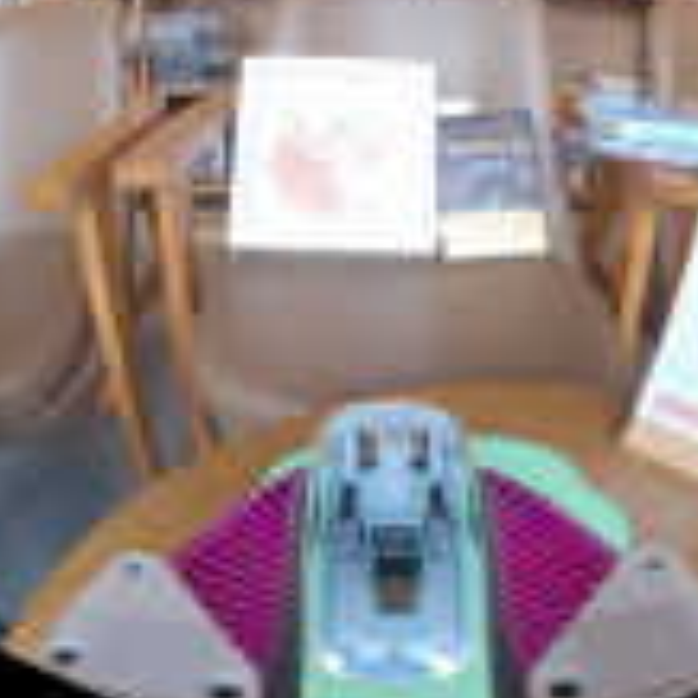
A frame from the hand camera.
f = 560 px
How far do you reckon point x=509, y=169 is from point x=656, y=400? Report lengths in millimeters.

Roughly 510 millimeters in a straight line.

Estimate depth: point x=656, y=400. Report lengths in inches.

Estimated at 14.2 inches.

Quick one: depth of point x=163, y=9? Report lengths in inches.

Maybe 62.2 inches.

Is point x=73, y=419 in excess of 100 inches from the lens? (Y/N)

N

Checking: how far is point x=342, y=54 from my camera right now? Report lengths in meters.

Depth: 0.794 meters.

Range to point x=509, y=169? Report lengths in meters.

I'd estimate 0.769 meters.

